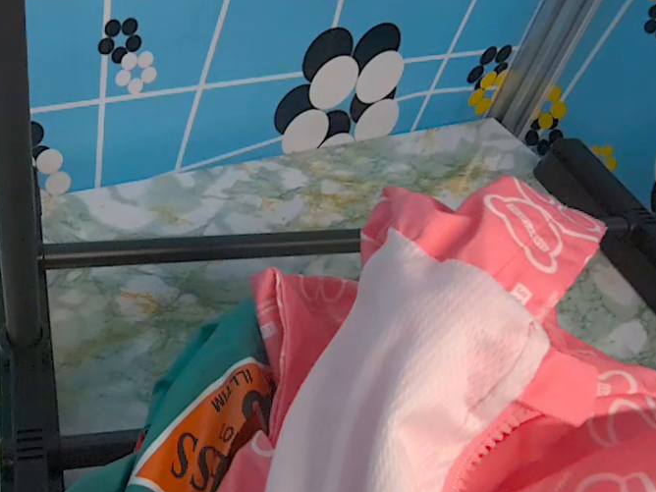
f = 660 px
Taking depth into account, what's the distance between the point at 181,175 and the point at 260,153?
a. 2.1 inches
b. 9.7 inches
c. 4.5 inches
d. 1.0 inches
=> c
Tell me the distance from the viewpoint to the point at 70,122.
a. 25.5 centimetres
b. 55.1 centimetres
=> b
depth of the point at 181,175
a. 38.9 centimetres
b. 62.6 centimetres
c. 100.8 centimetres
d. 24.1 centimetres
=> b
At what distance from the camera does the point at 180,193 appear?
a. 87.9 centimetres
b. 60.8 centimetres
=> b
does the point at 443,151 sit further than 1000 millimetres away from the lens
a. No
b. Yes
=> a
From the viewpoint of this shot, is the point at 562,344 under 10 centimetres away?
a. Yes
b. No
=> b
